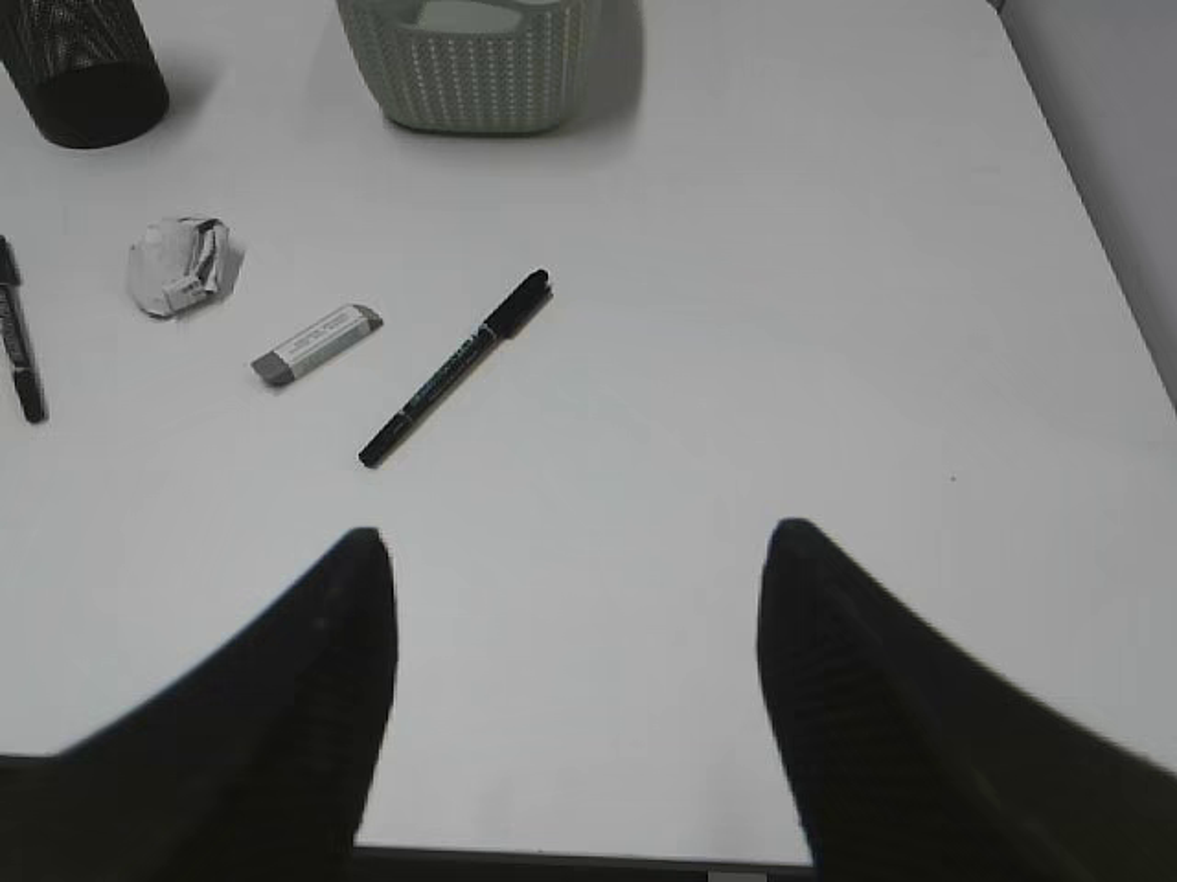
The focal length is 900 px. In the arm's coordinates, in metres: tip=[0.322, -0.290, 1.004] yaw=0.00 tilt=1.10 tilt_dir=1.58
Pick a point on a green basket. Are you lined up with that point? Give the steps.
Green basket: pixel (482, 63)
Where the gripper would land if lowered vertically: below the image
Offset right in the image ≈ -0.048 m
Offset up in the image ≈ 0.397 m
Image right, in the arm's axes = (cos(yaw), sin(yaw)) = (cos(0.00), sin(0.00)) = (1.000, 0.000)
Image up, in the arm's axes = (-sin(yaw), cos(yaw)) = (0.000, 1.000)
Move = offset right × image right + offset up × image up = -0.048 × (1.000, 0.000) + 0.397 × (0.000, 1.000) = (-0.048, 0.397) m
Goal = tip + move = (0.322, -0.290) + (-0.048, 0.397) = (0.274, 0.107) m
Distance to move = √((-0.048)² + 0.397²) = 0.400 m
Lined up (within 0.02 m)? 0.400 ≥ 0.02, so no
